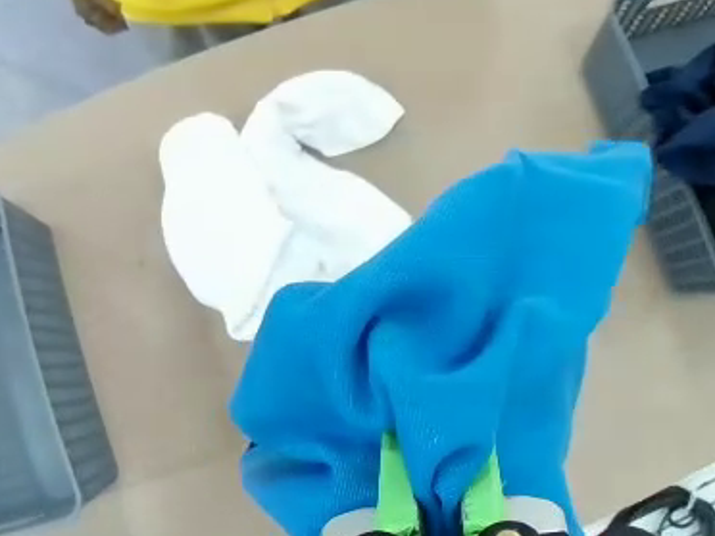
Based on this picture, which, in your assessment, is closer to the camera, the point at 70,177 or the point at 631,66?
the point at 631,66

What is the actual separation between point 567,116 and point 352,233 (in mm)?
274

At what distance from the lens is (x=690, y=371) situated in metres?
0.66

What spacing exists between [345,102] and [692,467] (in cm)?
52.5

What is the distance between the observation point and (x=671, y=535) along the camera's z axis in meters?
0.77

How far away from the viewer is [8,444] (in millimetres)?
658

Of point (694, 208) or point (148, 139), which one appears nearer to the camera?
point (694, 208)

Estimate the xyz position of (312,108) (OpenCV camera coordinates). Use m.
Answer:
(-0.045, -0.153, 0.657)

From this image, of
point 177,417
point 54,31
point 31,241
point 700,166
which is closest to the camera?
point 700,166

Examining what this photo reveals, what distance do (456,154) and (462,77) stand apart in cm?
8.4

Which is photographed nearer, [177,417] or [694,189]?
[694,189]

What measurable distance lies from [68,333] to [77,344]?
0.080ft

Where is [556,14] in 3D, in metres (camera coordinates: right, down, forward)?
(0.211, -0.278, 0.702)

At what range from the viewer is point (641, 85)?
1.853ft

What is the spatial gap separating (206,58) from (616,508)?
24.85 inches

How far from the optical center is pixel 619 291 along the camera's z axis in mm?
671

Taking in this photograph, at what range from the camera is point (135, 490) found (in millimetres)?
656

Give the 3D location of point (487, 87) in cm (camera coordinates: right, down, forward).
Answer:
(13.1, -18.7, 69.4)

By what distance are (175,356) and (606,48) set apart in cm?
51.2

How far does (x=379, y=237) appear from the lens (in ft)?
1.99

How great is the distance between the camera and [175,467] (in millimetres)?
658

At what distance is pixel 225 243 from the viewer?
1.847 feet

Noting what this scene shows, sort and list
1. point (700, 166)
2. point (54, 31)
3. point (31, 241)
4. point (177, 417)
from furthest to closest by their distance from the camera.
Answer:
1. point (54, 31)
2. point (177, 417)
3. point (31, 241)
4. point (700, 166)
